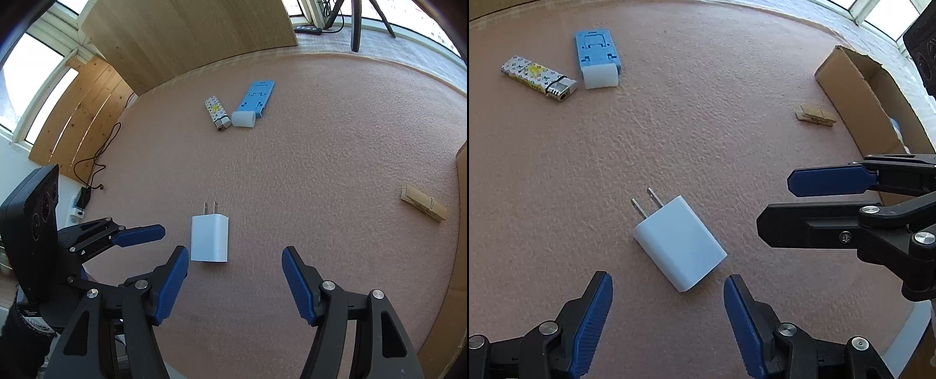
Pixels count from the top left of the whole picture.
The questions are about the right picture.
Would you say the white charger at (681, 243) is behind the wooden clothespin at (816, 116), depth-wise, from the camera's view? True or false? False.
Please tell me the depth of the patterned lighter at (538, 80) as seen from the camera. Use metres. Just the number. 0.171
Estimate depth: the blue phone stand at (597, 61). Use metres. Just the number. 0.201
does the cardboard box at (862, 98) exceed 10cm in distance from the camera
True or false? True.
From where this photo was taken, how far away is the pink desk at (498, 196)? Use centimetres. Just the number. 13.6
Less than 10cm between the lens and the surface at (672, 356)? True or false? False.
